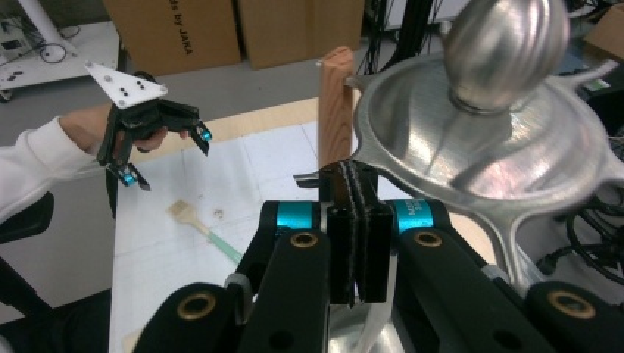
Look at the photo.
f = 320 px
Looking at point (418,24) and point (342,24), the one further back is point (342,24).
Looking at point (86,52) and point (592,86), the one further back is point (86,52).
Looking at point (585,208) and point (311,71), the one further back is point (311,71).
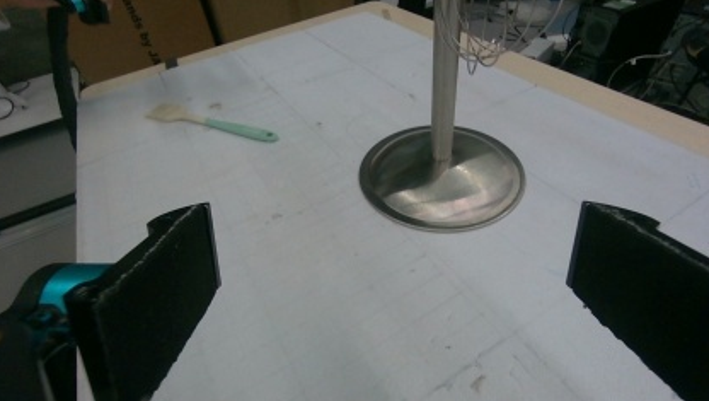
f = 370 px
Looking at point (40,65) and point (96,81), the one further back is point (40,65).
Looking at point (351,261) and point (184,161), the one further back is point (184,161).
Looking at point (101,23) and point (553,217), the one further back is point (101,23).
